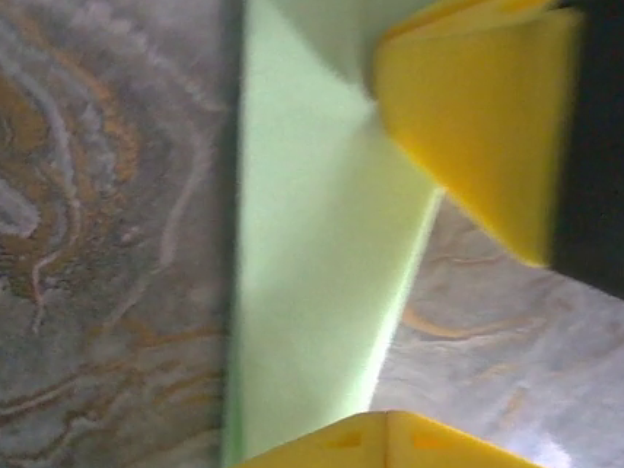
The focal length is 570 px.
The point at (293, 91) sits 4 inches from the camera.
The point at (336, 180) is at a depth of 4 inches.
From the viewpoint of this photo, the point at (247, 321) is 4 inches away.
The estimated depth of the point at (567, 337) from the camera is 6 inches.
